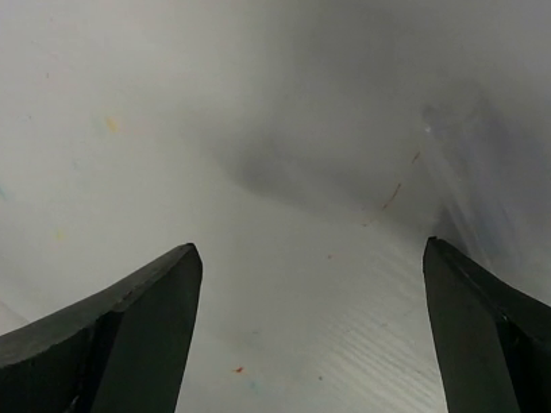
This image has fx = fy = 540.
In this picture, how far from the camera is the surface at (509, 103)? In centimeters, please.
Approx. 12.2 cm.

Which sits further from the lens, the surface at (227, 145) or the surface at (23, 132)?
The surface at (23, 132).

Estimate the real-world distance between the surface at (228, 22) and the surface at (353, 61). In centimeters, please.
Approx. 3.9 cm.

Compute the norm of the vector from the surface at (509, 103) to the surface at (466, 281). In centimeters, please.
Approx. 4.7 cm.

